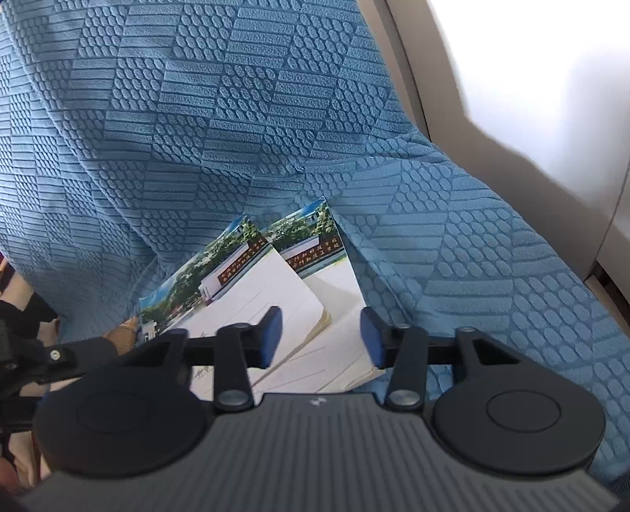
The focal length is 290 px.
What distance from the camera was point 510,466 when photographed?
0.032 m

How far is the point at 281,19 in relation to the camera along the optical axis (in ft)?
0.716

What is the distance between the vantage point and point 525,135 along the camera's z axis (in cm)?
23.8

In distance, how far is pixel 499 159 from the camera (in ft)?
1.003

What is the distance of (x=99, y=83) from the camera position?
0.208 meters

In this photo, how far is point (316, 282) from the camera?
21.2 cm

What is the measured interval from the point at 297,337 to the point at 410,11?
393 mm

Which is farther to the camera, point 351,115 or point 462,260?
point 351,115

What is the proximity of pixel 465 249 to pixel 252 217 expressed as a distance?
0.762 feet

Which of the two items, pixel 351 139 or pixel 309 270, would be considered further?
pixel 351 139

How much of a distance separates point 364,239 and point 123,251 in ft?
1.252

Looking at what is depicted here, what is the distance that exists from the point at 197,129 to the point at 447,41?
30.7 centimetres

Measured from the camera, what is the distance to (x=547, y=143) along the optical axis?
0.212 m

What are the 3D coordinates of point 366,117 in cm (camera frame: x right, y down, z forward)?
(4.9, -14.4, 29.5)

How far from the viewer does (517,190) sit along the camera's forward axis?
0.979ft

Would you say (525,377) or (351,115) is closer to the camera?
(525,377)

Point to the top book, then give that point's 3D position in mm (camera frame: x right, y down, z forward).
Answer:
(252, 292), at (-55, 34, 229)

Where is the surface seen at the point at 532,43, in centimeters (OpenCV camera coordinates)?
(17.9, -17.5, 15.2)
